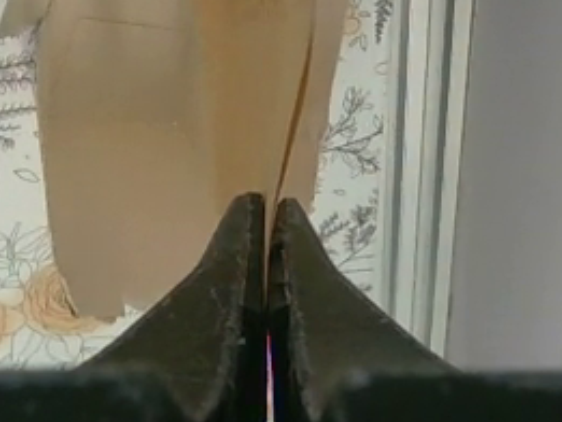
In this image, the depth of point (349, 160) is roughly 37 cm.
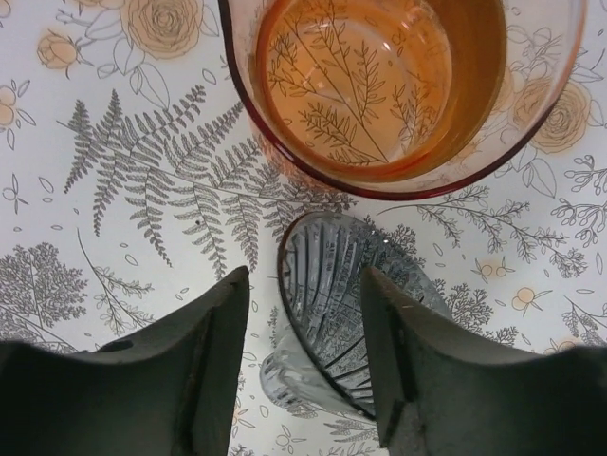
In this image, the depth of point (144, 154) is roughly 20 cm.
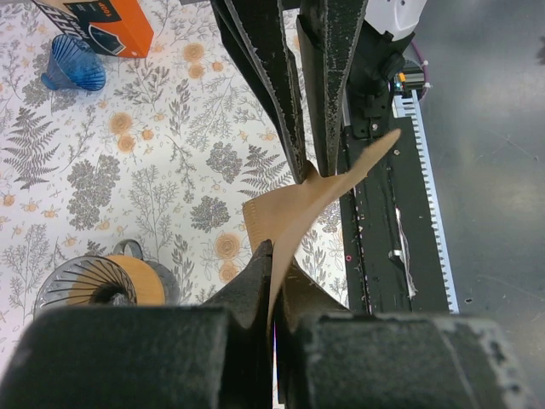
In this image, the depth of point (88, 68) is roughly 60 cm.
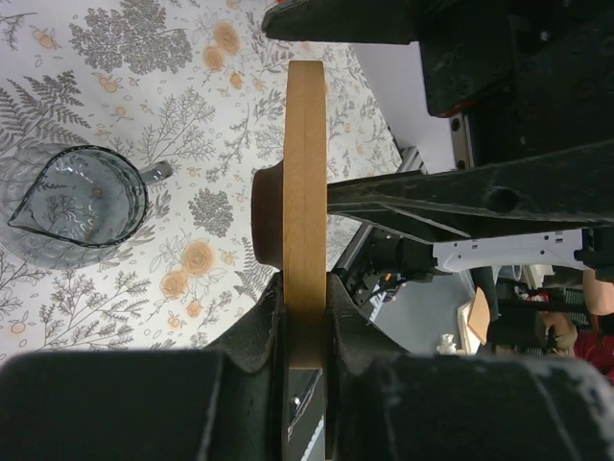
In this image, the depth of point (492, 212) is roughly 12 cm.
